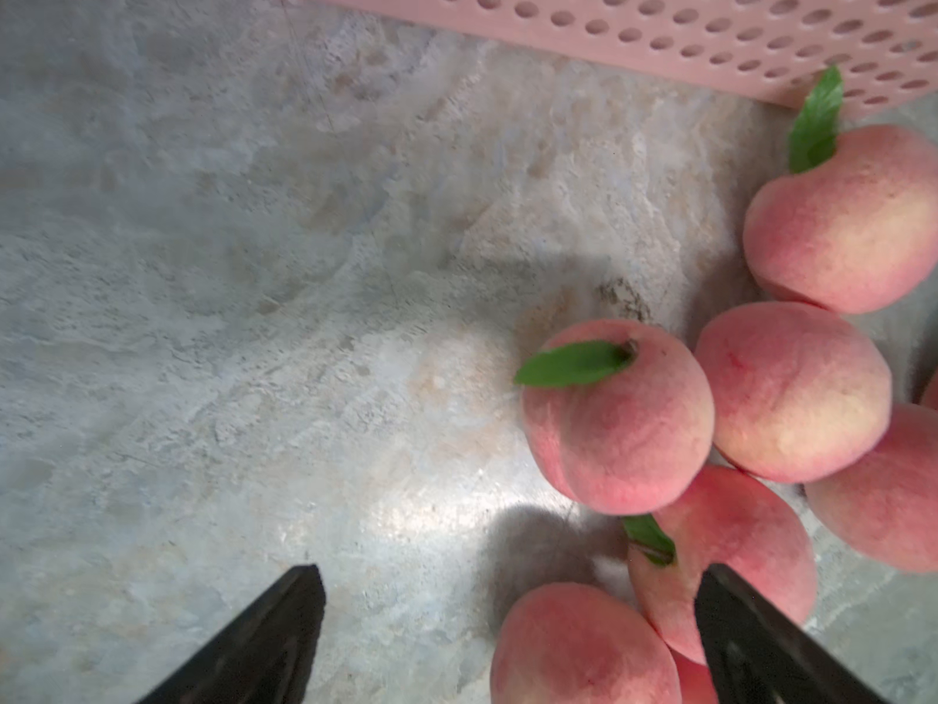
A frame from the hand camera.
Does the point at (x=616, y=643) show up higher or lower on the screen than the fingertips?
Lower
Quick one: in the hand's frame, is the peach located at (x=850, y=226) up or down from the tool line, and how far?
Up: 6.2cm
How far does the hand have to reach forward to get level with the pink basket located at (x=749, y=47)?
13.6cm
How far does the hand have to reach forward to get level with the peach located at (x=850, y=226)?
9.6cm
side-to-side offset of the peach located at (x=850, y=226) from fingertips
Right: 13.4cm
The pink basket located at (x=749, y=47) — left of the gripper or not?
No
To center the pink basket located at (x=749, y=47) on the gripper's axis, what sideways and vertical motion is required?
Right: 10.0cm, up: 12.1cm
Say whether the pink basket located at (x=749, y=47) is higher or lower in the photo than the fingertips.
Higher
